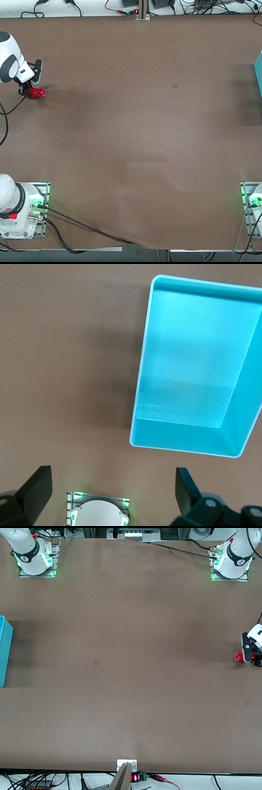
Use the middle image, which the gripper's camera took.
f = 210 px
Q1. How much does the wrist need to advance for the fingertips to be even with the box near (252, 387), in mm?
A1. 271 millimeters.

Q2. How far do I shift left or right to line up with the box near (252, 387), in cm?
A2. Right 26.6 centimeters.

